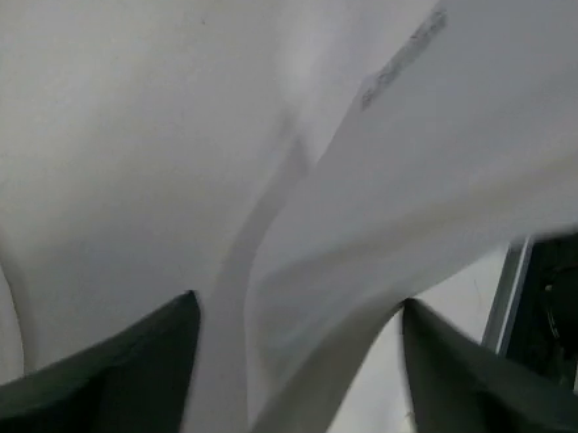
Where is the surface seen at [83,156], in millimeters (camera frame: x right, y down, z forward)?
(-79, -23, 204)

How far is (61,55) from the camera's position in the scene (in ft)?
0.69

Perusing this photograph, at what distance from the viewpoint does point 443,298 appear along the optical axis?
308mm

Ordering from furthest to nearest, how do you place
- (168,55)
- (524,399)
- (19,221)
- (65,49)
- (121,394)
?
1. (168,55)
2. (65,49)
3. (19,221)
4. (121,394)
5. (524,399)

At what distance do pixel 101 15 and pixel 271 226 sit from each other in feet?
0.38

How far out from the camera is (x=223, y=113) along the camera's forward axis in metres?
0.25

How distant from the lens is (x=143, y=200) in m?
0.21

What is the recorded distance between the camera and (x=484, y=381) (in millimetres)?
82

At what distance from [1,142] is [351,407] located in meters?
0.19

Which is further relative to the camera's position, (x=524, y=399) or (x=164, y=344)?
(x=164, y=344)

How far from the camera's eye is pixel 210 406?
208mm

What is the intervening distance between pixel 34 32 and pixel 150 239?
3.55 inches

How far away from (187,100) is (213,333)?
4.12 inches

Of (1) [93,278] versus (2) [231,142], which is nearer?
(1) [93,278]

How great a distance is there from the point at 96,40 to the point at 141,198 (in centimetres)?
6.8

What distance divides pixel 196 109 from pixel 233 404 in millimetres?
131

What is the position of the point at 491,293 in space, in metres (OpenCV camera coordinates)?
(0.138, 0.052, 0.340)

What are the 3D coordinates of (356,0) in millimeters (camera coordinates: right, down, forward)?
(43, -135, 327)

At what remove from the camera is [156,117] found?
0.742 ft

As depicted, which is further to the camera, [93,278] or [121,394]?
[93,278]

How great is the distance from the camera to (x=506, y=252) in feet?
1.19

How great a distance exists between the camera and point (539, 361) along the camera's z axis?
33.5 cm

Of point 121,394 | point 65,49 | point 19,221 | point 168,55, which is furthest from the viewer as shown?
point 168,55
